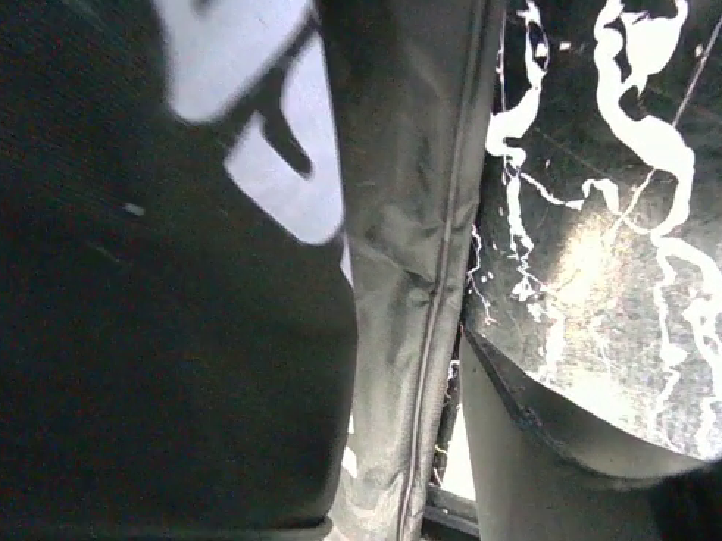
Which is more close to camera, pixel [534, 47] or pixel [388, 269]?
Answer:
pixel [534, 47]
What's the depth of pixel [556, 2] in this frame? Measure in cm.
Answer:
15.9 cm
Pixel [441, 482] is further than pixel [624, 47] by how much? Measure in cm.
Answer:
13.5 cm
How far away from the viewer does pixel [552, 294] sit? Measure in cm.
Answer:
20.2 cm
